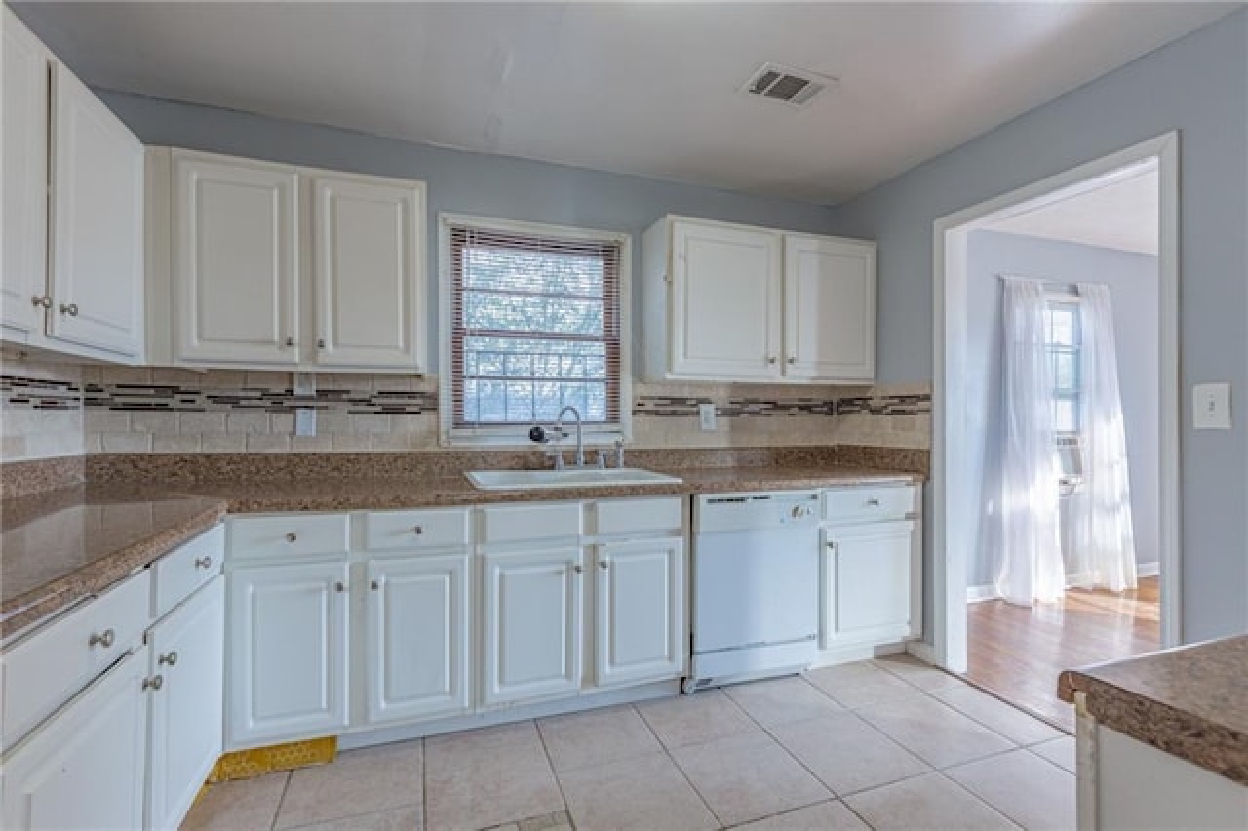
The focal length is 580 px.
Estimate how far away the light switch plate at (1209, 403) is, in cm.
179.8
